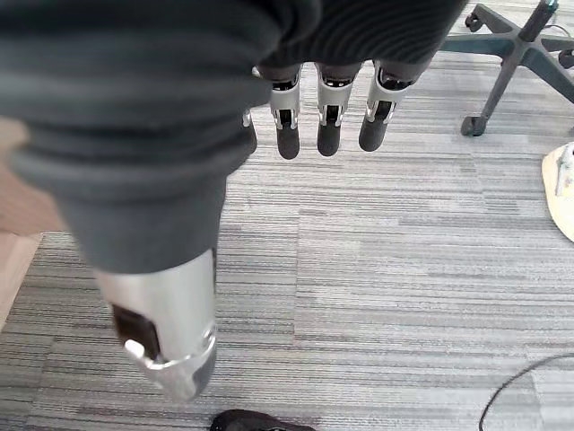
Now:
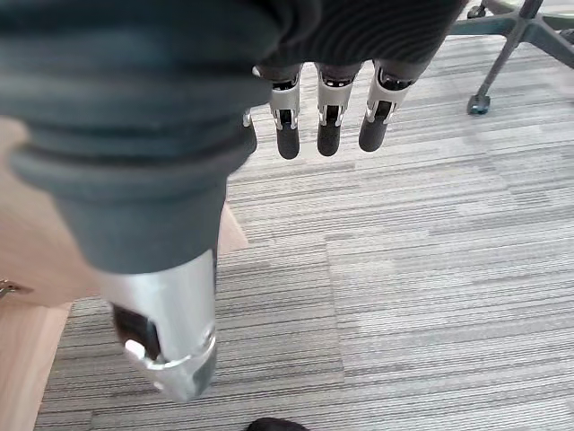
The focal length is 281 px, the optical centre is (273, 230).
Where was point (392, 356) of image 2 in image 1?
[340, 328]
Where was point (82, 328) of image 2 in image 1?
[51, 260]
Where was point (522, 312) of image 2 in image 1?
[468, 307]
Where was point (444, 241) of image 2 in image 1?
[410, 231]
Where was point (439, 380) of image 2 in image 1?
[379, 355]
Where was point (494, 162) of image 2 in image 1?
[476, 165]
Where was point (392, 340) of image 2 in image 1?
[343, 314]
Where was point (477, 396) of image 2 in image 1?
[410, 375]
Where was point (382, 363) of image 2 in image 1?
[330, 332]
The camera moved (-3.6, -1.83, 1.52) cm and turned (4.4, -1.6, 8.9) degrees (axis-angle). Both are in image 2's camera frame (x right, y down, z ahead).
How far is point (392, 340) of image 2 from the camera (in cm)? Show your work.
Match in image 1: (343, 314)
Lens distortion: small
Without the rotation = (343, 314) rotated by (-4.4, 1.6, -8.9) degrees = (368, 326)
Disparity in x = 368 − 392 = -24 px
Pixels from centre = 368 − 273 = 95 px
Depth = (focal length × move right − pixels from centre × move ahead) ÷ disparity = (281 × (-3.6) − 95 × 1.52) ÷ (-24) = (-1011.6 − 144.4) ÷ (-24) = -1156 ÷ (-24) = 48.2 cm
